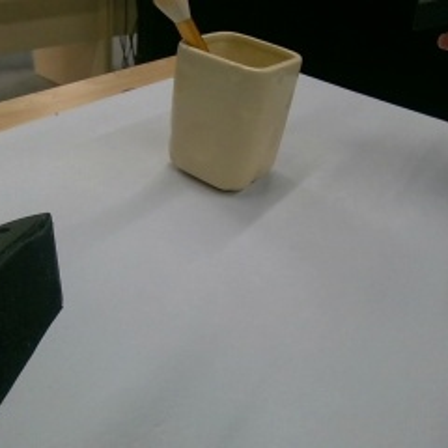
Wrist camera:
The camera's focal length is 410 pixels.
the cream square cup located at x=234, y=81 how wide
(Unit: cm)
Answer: around 9.9 cm
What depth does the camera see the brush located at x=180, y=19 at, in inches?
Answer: around 12.0 in
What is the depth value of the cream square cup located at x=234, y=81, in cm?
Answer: around 29.6 cm
